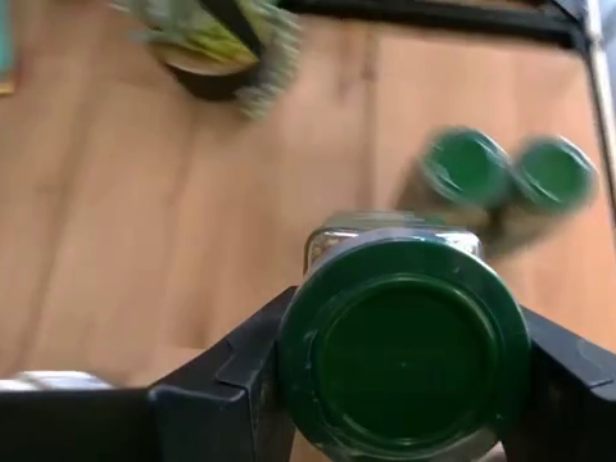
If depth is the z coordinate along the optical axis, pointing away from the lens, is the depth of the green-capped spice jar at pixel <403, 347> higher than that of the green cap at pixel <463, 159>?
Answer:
no
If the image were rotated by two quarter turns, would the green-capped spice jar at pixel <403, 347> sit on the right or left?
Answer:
left
